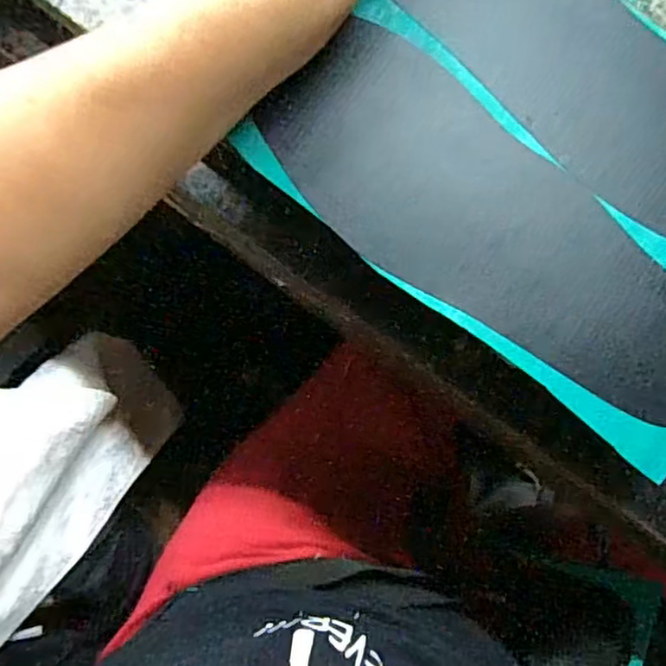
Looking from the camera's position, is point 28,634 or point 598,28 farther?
point 28,634

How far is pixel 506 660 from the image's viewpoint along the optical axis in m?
0.396

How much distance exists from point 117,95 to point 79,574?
0.341 m

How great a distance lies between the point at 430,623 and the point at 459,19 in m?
0.363

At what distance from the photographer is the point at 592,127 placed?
11.75 inches

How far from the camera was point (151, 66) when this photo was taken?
0.794 ft

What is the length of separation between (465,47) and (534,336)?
14.7 cm

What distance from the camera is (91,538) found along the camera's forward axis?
0.456m

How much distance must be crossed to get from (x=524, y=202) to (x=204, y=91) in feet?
0.488

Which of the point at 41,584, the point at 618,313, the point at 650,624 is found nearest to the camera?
the point at 618,313

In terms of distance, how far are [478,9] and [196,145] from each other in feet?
0.514

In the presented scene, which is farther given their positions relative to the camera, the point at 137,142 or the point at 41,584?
the point at 41,584

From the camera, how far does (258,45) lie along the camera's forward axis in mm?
260

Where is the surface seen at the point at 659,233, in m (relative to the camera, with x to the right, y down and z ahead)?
(0.162, -0.049, 0.293)

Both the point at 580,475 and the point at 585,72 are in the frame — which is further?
the point at 580,475

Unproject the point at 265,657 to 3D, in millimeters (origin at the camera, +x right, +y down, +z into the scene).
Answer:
(-28, 142, 271)

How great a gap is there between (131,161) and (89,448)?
0.941ft

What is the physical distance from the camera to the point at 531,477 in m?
0.429

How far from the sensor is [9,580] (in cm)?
41.2

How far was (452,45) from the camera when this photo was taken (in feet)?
1.008

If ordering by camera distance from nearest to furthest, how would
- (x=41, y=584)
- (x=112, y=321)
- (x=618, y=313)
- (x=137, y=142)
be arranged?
1. (x=137, y=142)
2. (x=618, y=313)
3. (x=41, y=584)
4. (x=112, y=321)

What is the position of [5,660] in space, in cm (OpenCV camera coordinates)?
(-20.8, 21.3, 42.3)

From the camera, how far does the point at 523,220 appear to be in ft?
0.953
